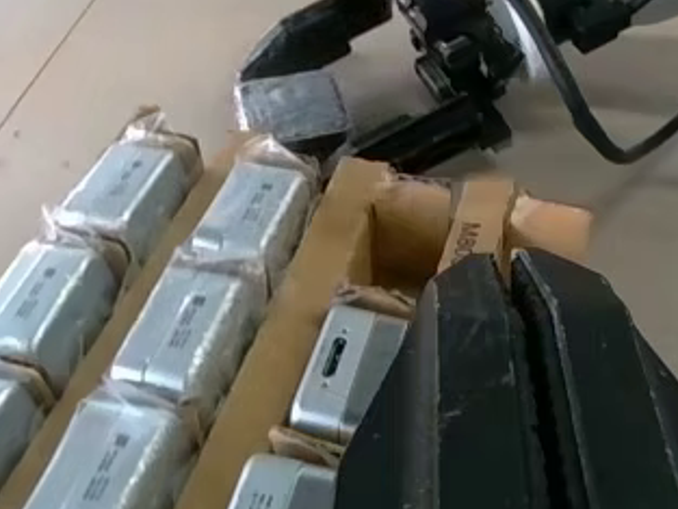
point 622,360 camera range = 7.1 centimetres
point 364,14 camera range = 34.3 centimetres
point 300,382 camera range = 22.2 centimetres
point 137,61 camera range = 39.2 centimetres
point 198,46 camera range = 39.7 centimetres
